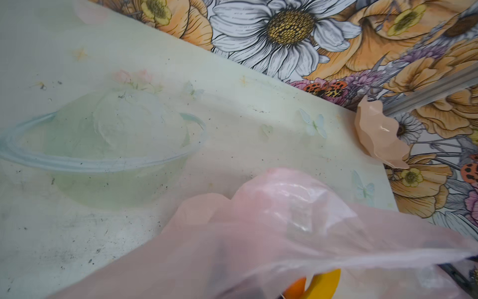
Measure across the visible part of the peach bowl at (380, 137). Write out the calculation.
True span ≈ 24.6 cm
Edge pixels: (358, 106), (407, 168)
Apparent span = √((407 − 358)² + (168 − 106)²) = 79 px
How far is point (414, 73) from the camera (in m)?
0.514
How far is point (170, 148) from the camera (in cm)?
30.1
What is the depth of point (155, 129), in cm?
30.1
